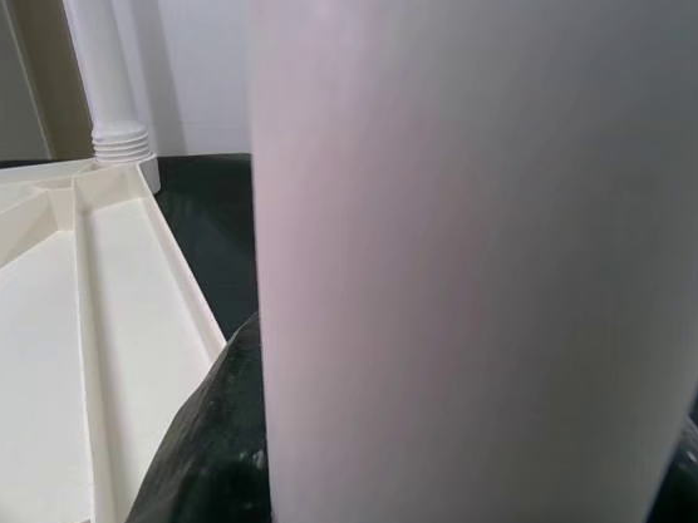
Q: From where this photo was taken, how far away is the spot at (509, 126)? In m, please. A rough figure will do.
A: It's about 0.05 meters away.
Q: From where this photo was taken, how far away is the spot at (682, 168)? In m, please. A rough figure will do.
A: It's about 0.05 meters away.
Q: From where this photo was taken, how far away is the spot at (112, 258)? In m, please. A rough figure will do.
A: It's about 0.31 meters away.
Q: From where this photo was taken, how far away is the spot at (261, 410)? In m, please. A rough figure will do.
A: It's about 0.06 meters away.
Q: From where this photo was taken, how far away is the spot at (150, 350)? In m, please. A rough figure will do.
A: It's about 0.23 meters away.
